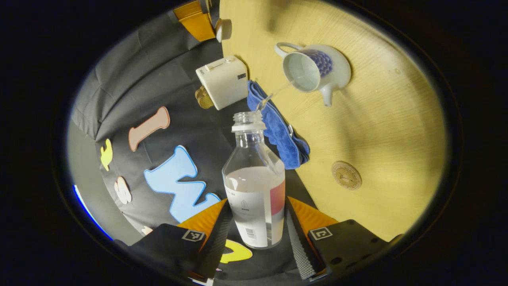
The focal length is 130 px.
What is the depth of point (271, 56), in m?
0.250
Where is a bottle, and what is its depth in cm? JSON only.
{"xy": [253, 170], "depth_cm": 9.8}
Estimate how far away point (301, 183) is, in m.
0.535
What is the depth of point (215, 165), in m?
0.481
